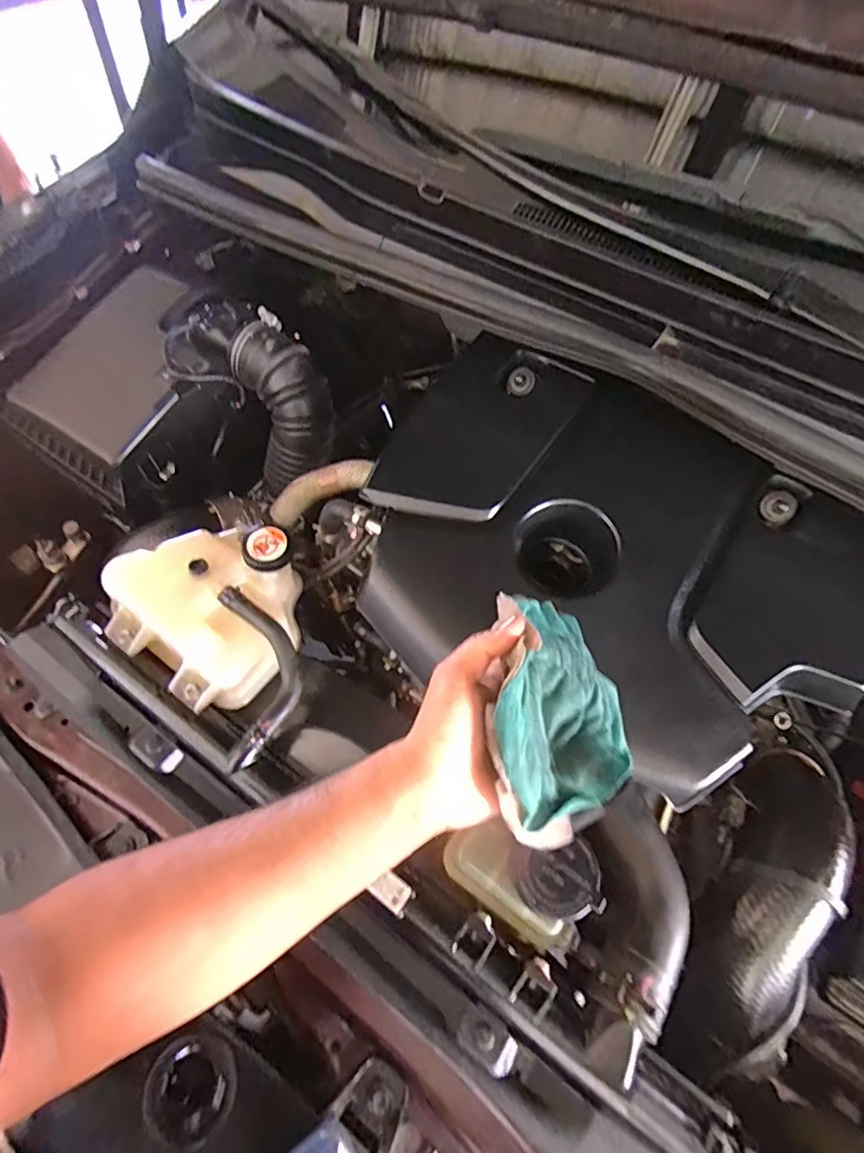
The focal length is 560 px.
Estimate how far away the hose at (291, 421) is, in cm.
74.6
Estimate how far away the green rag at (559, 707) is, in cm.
37.8
